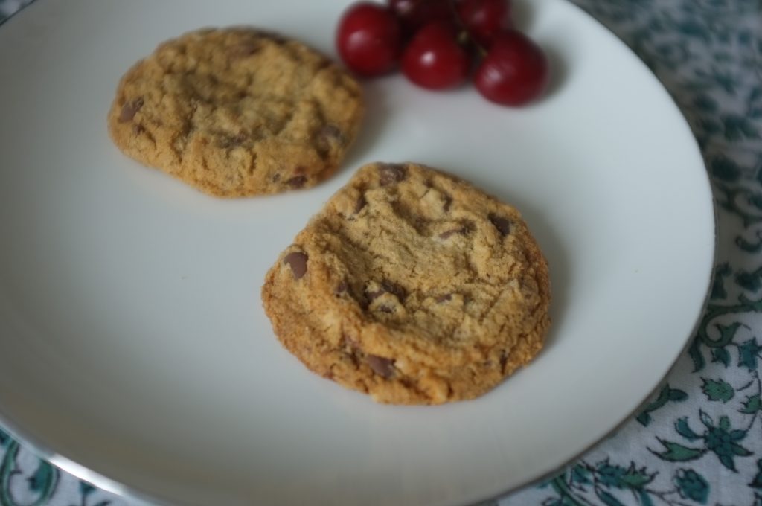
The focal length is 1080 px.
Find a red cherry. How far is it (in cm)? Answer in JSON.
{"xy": [512, 70], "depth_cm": 32.6}
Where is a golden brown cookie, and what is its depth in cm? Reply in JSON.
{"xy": [411, 289], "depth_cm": 27.8}
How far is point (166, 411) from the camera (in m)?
0.268
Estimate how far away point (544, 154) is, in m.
0.323
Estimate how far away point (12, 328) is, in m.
0.279
